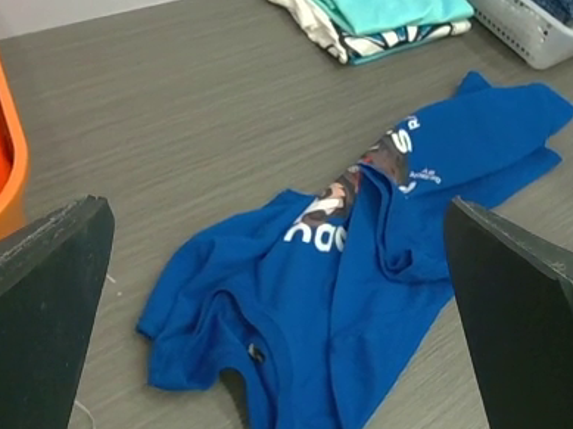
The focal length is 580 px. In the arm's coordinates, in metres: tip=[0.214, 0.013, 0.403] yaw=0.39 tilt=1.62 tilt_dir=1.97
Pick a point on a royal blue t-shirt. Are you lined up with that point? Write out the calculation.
Royal blue t-shirt: at (311, 297)
Spot straight below the gripper: below the picture
Gap right in the picture ≈ 0.087 m
Gap up in the picture ≈ 0.170 m
Picture right, in the arm's axes = (cos(yaw), sin(yaw)) = (cos(0.39), sin(0.39)) = (0.925, 0.380)
Picture up, in the arm's axes = (-sin(yaw), cos(yaw)) = (-0.380, 0.925)
Move = gap right × picture right + gap up × picture up = 0.087 × (0.925, 0.380) + 0.170 × (-0.380, 0.925) = (0.016, 0.190) m
Target = tip + move = (0.214, 0.013) + (0.016, 0.190) = (0.230, 0.203) m
Distance to move = √(0.016² + 0.190²) = 0.191 m
Lined up (within 0.02 m)? 0.191 ≥ 0.02, so no
